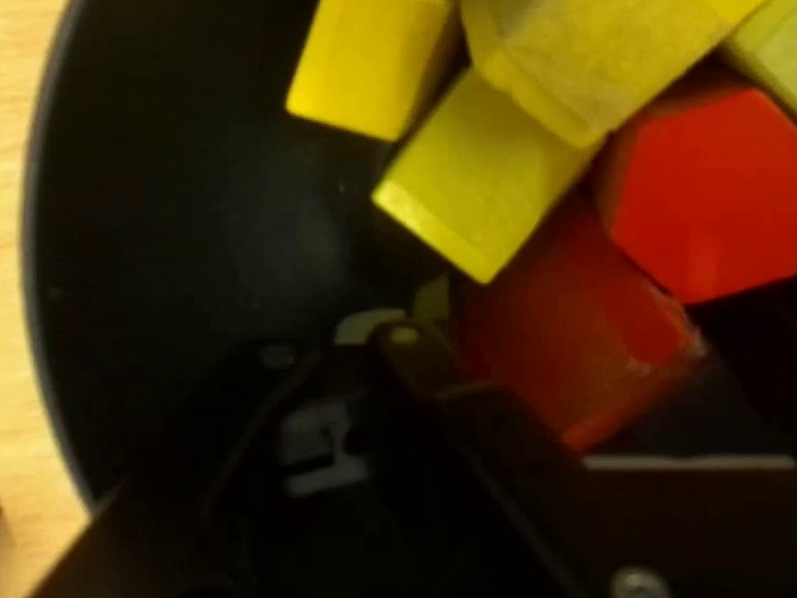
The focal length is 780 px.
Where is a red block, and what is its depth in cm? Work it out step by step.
Position in the image: (715, 181)
Edge pixels: (643, 267), (789, 120)
Size in pixels = sqrt((789 - 643)^2 + (267 - 120)^2) = 207 px
Actual size: about 3.1 cm
Distance = focal length * actual size / size in pixels = 780 * 3.1 / 207 = 11.7 cm
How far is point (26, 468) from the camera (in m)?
0.184
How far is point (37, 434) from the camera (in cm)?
18.2
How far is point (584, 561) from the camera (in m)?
0.070
